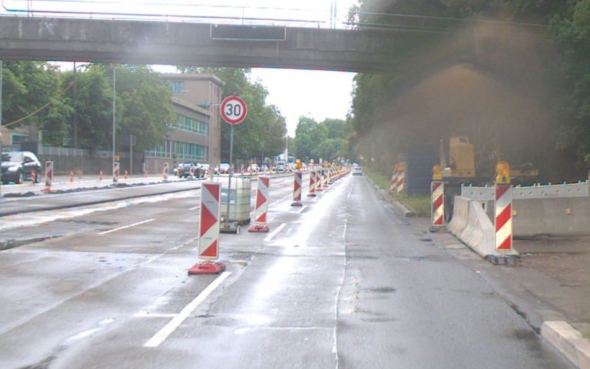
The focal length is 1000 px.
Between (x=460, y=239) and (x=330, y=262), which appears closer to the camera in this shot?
(x=330, y=262)

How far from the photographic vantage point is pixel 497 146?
27010mm

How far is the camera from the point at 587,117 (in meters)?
32.4

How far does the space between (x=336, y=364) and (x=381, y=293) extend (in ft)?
14.4

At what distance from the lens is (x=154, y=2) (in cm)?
3354

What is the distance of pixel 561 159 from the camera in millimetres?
35852

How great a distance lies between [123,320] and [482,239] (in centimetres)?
996

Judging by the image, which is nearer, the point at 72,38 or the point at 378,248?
the point at 378,248

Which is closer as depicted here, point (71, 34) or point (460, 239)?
point (460, 239)

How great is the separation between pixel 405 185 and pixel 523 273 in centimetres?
3132

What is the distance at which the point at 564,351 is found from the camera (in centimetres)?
839

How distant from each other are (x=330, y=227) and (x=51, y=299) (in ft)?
46.5

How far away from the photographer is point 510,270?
1491 cm

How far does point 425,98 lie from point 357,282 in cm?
4377

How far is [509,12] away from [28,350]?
108ft

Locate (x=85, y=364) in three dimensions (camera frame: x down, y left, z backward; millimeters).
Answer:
(1290, 1573, -7714)

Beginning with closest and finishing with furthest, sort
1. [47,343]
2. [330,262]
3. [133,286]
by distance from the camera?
[47,343]
[133,286]
[330,262]

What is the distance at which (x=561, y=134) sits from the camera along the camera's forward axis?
3126cm

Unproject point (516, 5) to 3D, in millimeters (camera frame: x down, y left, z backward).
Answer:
(-6502, -8430, -37536)

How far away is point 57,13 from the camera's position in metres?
33.7

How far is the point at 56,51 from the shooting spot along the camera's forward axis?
110 feet

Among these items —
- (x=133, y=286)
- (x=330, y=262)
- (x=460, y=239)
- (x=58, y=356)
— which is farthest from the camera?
(x=460, y=239)

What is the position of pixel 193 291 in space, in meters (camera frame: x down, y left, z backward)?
(1.21, 1.20, -11.99)
